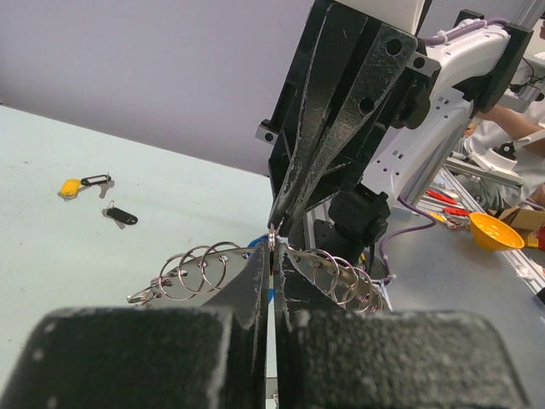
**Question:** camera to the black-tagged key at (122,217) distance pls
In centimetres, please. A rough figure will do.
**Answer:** 51 cm

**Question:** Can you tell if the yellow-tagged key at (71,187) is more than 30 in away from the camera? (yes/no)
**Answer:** no

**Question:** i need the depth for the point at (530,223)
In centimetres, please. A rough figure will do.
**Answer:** 202 cm

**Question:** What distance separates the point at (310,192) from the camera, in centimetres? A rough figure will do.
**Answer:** 18 cm

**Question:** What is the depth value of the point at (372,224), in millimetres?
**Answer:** 491 mm

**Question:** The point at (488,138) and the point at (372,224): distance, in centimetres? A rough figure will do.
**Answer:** 127 cm

